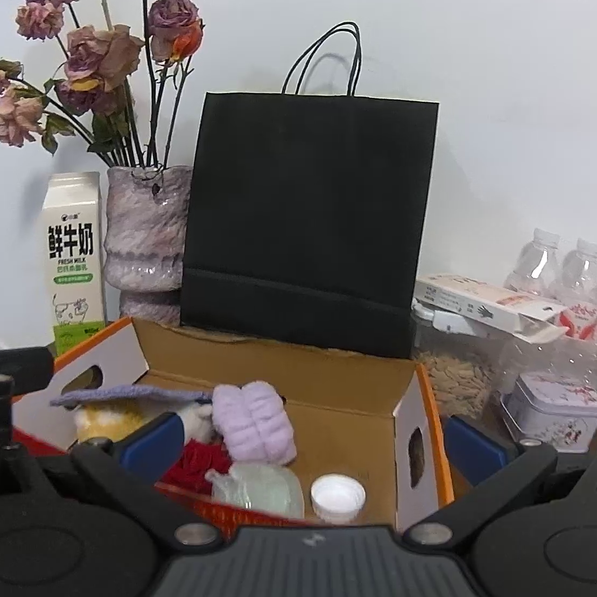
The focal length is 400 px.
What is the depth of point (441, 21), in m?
0.378
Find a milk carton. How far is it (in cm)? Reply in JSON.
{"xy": [70, 209], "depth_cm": 39.3}
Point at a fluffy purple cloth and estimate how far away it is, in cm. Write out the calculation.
Location: (250, 416)
Endpoints: (215, 428), (289, 420)
Size in the image = √((289 − 215)² + (428 − 420)²) = 74 px
Real size ≈ 5.9 cm
Distance = focal length × real size ÷ size in the image = 400 × 5.9 ÷ 74 = 31.9 cm
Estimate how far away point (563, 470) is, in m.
0.074
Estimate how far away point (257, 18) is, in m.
0.420
